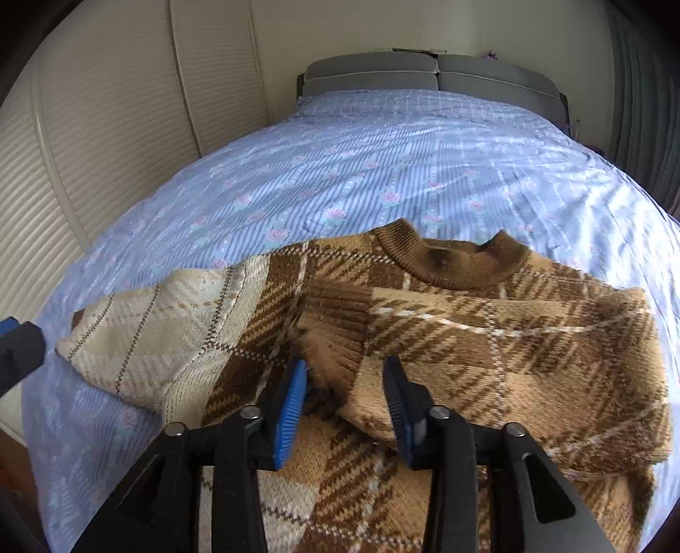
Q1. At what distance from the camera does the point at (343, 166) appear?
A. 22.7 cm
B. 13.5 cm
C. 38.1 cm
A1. C

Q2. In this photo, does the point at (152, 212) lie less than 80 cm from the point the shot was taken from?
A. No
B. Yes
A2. B

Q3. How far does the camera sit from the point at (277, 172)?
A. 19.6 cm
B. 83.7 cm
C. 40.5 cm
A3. C

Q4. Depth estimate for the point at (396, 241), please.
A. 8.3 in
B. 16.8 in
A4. A

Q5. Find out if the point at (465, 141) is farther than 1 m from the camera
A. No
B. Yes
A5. A

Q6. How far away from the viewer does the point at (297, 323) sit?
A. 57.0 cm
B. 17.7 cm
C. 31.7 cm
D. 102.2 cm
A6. B

